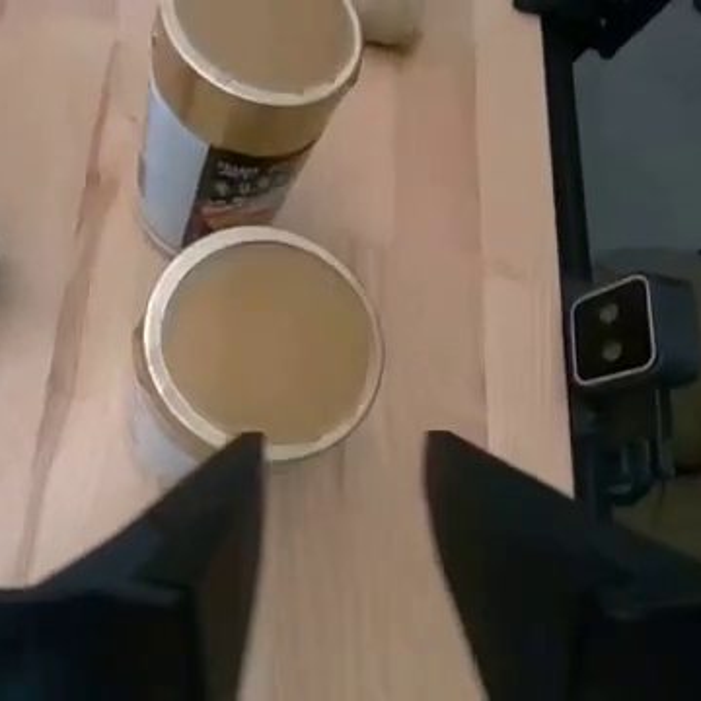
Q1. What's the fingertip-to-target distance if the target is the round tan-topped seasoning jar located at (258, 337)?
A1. 4.9cm.

